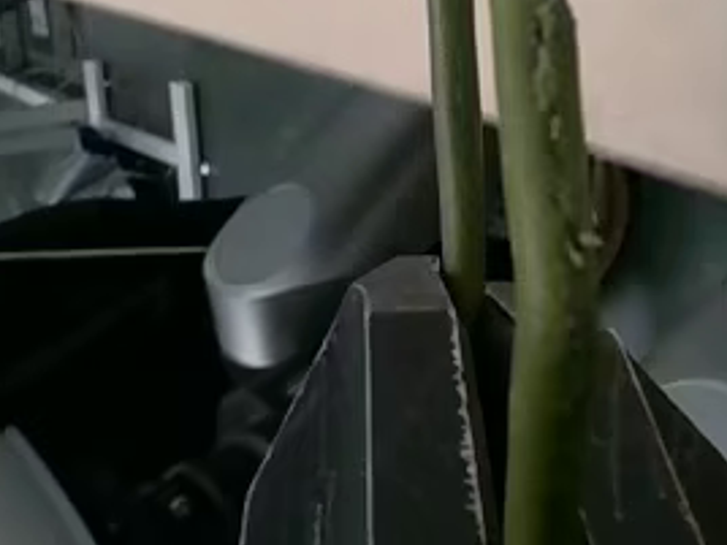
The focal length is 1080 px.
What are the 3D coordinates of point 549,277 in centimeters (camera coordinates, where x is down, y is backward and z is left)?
(0.0, -5.9, -1.0)

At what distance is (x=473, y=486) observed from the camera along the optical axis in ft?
0.20

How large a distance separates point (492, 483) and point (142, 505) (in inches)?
11.54

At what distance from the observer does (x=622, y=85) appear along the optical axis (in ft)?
0.49

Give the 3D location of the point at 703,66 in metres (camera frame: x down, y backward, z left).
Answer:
(-0.027, -0.138, -0.044)

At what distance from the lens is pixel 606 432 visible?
68mm

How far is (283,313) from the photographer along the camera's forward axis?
0.47 meters

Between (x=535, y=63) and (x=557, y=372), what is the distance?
1.7 cm

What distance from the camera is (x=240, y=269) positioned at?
0.48m

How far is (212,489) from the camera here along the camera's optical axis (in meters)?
0.35

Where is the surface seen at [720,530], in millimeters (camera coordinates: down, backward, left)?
(15, -62, -21)

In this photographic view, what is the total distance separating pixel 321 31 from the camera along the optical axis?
0.653 feet

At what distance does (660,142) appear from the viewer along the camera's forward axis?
146mm

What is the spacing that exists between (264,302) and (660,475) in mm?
409

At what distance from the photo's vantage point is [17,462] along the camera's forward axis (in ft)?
1.09
